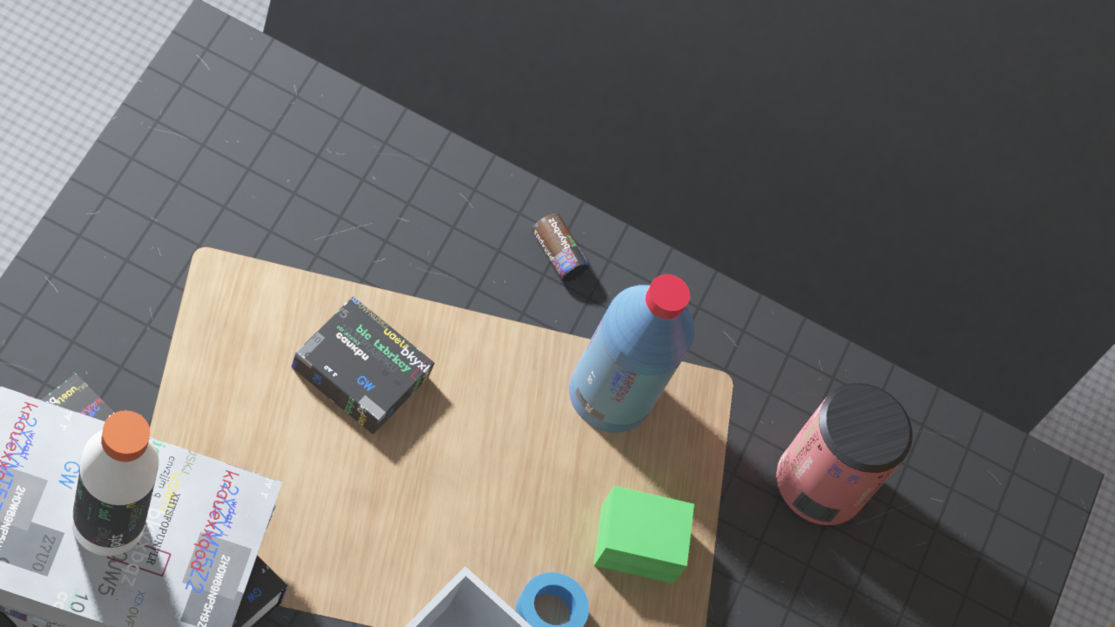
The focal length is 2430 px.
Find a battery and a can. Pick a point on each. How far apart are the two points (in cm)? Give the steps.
Battery: at (560, 247), depth ≈ 192.4 cm
Can: at (844, 454), depth ≈ 179.8 cm
Offset in the image plane ≈ 26.2 cm
Depth offset = 192.4 - 179.8 = 12.6 cm
Distance = sqrt(offset in the image plane^2 + depth offset^2) = sqrt(26.2^2 + 12.6^2) = 29.1 cm
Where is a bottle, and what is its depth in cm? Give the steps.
Position in the image: (632, 354)
Opposite edges: (596, 328), (672, 374)
Apparent size = sqrt((672 - 596)^2 + (374 - 328)^2) = 89 px
Actual size ≈ 6.6 cm
Depth = focal length * actual size / apparent size = 2430 * 6.6 / 89 = 180.2 cm
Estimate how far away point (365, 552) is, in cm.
178.9
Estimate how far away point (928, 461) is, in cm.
194.2
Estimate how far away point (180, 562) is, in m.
1.667
